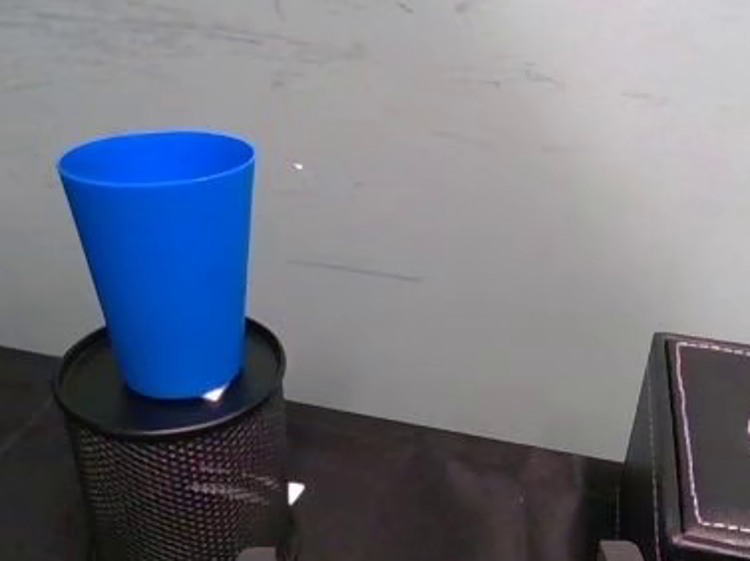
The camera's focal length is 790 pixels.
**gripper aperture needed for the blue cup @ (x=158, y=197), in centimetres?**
5.0 centimetres

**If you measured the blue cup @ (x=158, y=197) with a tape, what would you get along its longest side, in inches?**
3.7 inches

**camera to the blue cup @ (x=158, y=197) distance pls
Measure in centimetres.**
23.0 centimetres

